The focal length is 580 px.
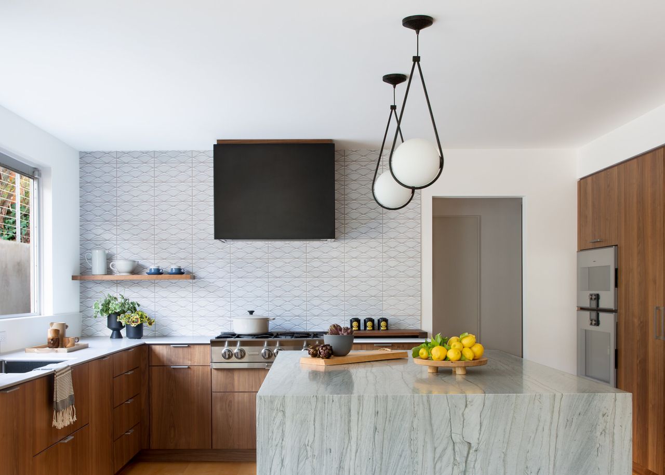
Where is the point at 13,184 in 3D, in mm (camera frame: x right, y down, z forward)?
(-2354, -393, 4285)

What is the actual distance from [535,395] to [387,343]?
2.41 meters

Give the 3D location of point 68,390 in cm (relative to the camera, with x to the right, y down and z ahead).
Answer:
(-146, 84, 321)

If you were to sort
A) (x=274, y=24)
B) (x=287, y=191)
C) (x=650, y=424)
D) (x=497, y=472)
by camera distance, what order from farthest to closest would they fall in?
(x=287, y=191) → (x=650, y=424) → (x=274, y=24) → (x=497, y=472)

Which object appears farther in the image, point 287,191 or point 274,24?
point 287,191

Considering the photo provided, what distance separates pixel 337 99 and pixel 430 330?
2.37 metres

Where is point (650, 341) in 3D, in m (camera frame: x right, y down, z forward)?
(2.18, 0.71, 3.97)

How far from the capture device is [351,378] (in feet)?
8.53

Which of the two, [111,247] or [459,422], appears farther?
[111,247]

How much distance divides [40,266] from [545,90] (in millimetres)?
3952

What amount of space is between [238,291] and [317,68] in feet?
8.27

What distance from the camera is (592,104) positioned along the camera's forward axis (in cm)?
384

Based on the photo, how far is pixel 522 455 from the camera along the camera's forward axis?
7.32ft

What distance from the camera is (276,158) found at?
4824mm

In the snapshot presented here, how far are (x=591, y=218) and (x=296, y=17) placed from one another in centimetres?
340

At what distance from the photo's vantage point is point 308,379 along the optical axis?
8.44ft

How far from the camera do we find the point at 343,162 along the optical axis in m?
5.20

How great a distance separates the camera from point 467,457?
2.24 meters

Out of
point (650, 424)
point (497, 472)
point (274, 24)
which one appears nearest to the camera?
point (497, 472)

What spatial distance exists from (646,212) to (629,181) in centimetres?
32

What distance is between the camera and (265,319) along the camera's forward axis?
4.80 metres

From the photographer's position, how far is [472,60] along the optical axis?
120 inches
